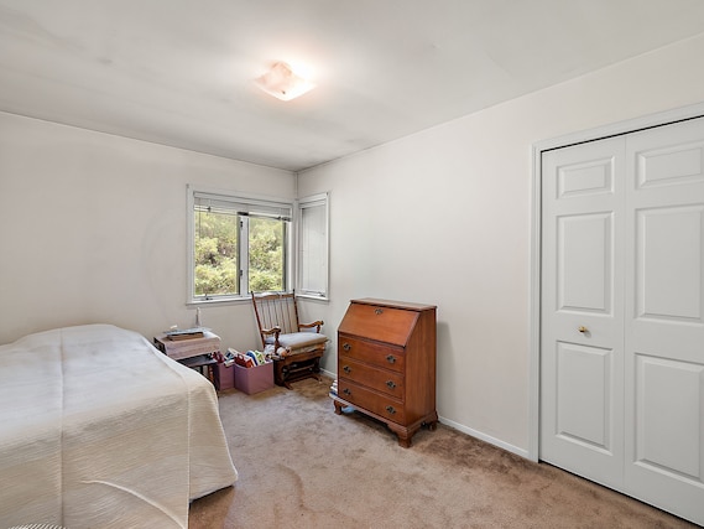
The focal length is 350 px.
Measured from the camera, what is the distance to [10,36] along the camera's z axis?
1878 mm

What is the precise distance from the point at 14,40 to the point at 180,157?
5.90ft

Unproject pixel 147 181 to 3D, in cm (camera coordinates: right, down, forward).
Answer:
(-202, -82, 352)

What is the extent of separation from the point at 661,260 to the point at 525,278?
0.75 meters

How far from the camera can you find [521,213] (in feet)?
8.03

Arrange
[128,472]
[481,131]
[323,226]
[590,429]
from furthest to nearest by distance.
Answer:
[323,226] > [481,131] > [590,429] > [128,472]

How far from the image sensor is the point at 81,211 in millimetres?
3206

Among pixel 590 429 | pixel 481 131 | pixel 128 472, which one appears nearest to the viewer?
pixel 128 472

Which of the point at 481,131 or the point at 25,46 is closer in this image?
the point at 25,46

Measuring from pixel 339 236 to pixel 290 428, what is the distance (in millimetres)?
2077

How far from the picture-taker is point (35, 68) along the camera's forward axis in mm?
2198

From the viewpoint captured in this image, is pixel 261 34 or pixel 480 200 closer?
pixel 261 34

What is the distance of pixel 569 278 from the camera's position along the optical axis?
7.33 ft

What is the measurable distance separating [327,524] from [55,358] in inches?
82.4

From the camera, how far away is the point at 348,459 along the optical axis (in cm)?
243

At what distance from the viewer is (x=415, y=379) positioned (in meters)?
2.70

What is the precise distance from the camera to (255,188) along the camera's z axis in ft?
14.0

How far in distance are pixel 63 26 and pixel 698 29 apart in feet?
10.5

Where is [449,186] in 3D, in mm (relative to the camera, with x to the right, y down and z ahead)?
(827, -655, 2886)

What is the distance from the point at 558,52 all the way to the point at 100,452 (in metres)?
3.08

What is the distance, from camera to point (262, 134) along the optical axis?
10.7ft

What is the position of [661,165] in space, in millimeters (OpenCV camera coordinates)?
(1727, -551, 1872)

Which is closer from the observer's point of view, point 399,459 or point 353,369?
point 399,459
